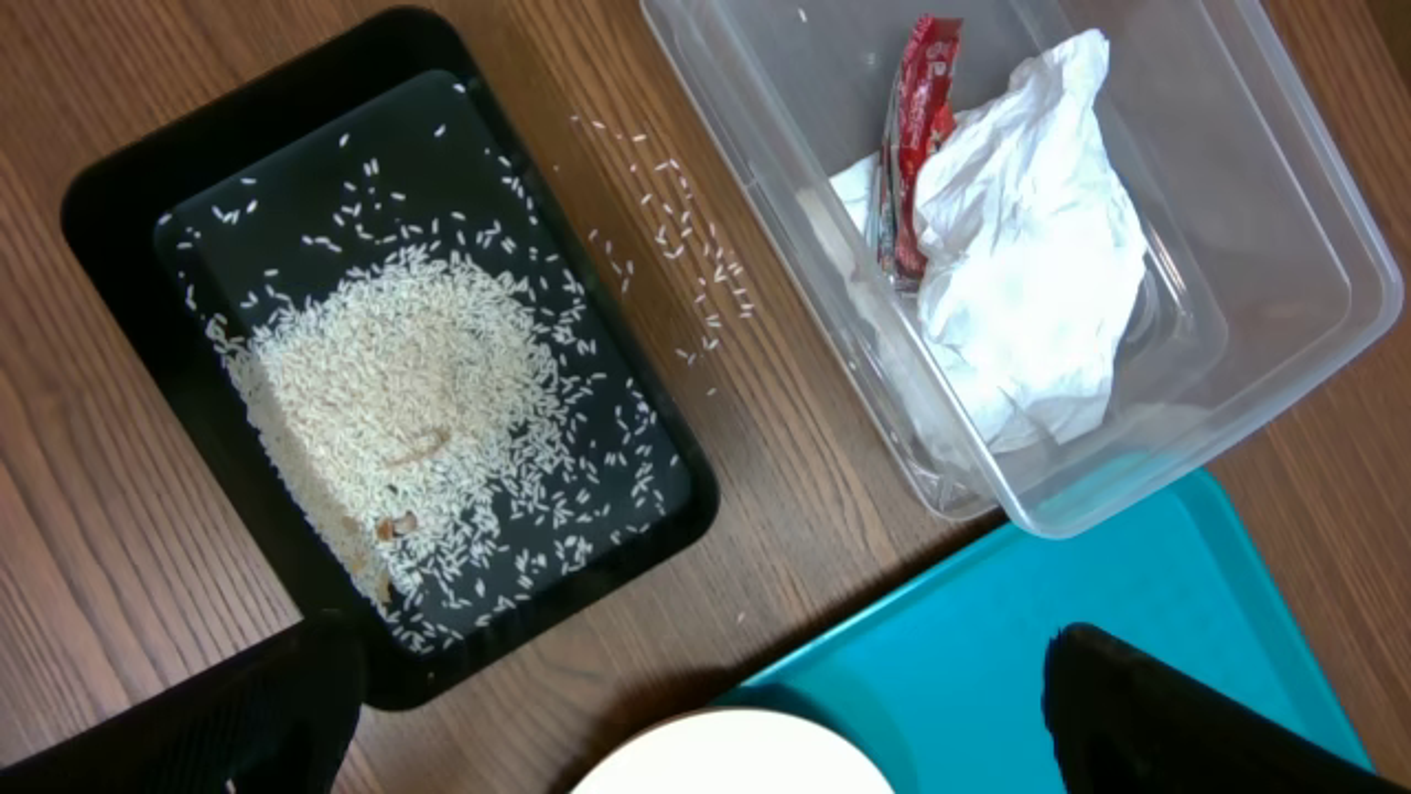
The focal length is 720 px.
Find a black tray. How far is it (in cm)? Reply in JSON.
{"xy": [384, 84], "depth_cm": 34.1}
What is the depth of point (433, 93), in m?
0.344
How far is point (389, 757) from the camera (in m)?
0.345
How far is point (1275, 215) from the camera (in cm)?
30.7
